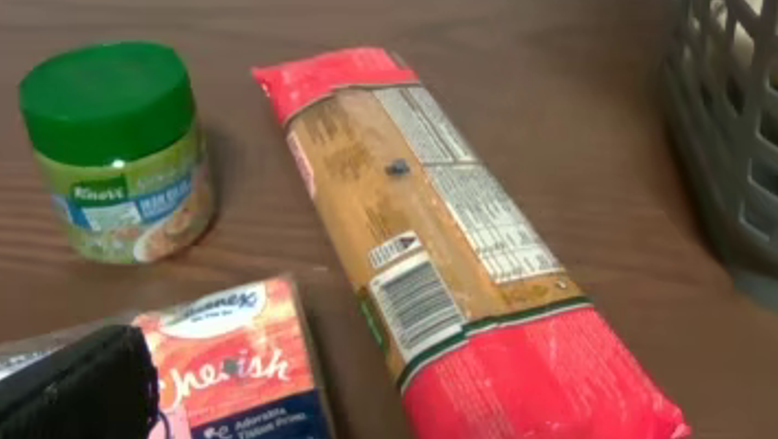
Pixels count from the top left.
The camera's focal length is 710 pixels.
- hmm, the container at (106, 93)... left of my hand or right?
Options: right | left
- left
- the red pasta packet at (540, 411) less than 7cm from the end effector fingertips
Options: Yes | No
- No
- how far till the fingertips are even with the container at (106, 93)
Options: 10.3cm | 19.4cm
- 19.4cm
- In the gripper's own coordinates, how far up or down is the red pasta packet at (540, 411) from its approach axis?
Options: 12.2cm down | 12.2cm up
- 12.2cm down
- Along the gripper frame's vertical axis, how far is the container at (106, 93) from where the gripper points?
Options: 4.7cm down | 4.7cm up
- 4.7cm down
